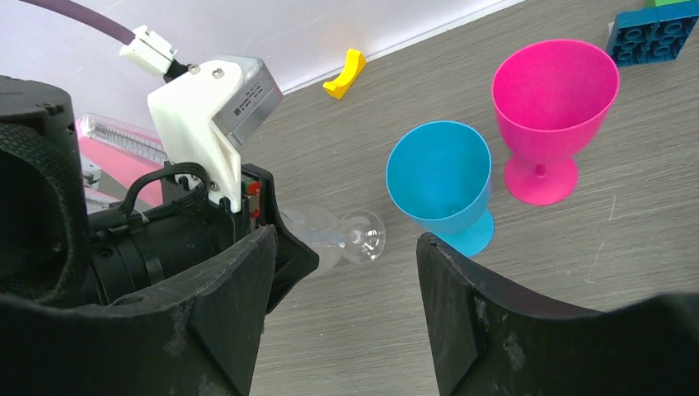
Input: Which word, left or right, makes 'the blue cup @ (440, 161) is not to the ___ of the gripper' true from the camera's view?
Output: left
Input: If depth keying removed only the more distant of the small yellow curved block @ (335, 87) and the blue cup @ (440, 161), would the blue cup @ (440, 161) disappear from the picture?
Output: no
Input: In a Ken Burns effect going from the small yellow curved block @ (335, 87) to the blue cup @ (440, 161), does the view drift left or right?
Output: right
